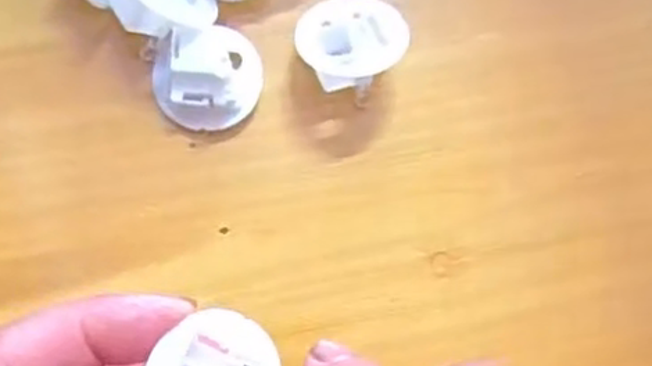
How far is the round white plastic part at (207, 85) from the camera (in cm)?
27.2
